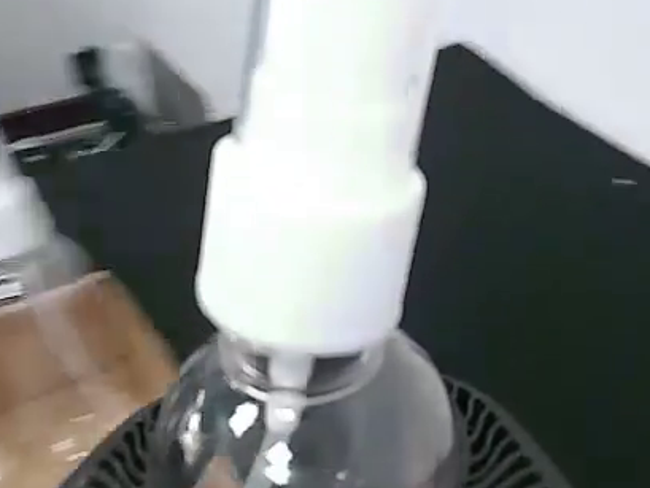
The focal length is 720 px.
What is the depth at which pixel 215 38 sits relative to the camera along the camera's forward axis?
105.1 centimetres

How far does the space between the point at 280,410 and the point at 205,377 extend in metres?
0.01

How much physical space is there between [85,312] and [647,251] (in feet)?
0.88

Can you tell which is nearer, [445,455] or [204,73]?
[445,455]

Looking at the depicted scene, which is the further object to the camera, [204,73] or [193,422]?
[204,73]

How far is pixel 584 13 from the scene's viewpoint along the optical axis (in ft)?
1.56

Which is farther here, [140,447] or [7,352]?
[7,352]

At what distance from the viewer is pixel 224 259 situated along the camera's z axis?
0.276 feet

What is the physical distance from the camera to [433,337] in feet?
1.03

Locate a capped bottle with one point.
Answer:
[302, 423]

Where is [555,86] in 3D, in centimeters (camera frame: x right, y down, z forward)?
(16.2, -11.1, 50.8)

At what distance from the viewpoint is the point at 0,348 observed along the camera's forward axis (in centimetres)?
27.8

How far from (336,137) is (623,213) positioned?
341 millimetres

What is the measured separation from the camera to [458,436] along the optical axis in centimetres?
10.4

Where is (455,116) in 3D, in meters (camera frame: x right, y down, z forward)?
(0.079, -0.077, 0.438)

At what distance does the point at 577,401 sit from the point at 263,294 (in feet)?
0.80

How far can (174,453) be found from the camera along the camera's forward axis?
99mm

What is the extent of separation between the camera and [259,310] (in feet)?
0.27
